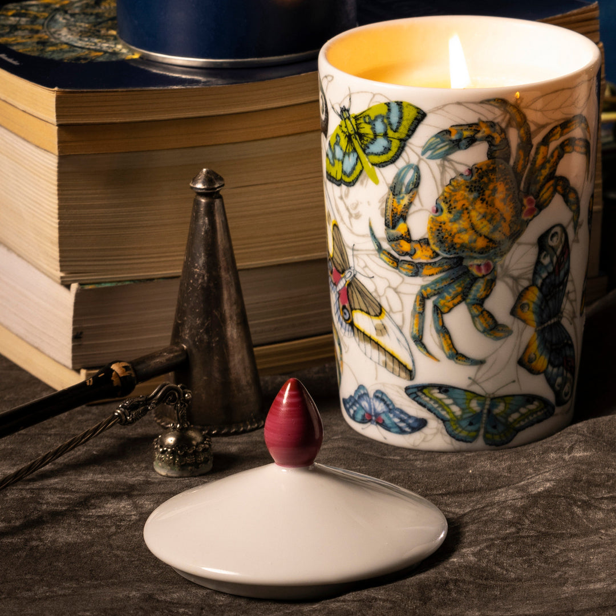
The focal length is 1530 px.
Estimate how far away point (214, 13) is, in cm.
50.0
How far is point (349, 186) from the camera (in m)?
0.467
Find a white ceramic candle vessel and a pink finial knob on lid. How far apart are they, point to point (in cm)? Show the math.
White ceramic candle vessel: at (457, 225), depth: about 45.3 cm
Pink finial knob on lid: at (294, 427), depth: about 41.2 cm
Gap across the image: about 7.4 cm
Depth gap = 45.3 - 41.2 = 4.1 cm
Distance = sqrt(gap across the image^2 + depth gap^2) = sqrt(7.4^2 + 4.1^2) = 8.5 cm
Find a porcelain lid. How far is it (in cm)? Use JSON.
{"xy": [291, 519], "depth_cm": 40.9}
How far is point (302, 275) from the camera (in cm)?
53.4
